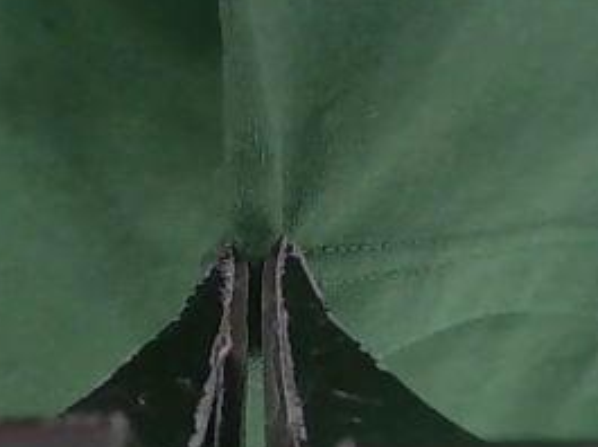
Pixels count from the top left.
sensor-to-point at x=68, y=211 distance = 7.1 inches
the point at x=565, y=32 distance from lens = 7.2 inches
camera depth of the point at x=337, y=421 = 3.1 inches
